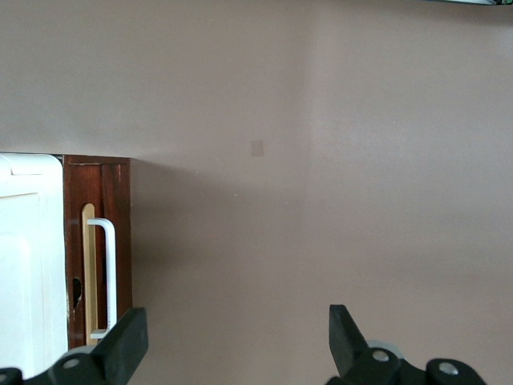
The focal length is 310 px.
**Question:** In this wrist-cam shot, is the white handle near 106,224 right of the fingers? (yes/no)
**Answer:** No.

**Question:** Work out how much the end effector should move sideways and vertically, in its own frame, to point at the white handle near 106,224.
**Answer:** 0.192 meters to the left and 0.026 meters down.

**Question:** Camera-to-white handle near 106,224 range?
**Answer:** 0.416 meters.

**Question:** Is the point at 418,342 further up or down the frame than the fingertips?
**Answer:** Down.

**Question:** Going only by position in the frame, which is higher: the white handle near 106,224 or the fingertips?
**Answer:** The white handle near 106,224.

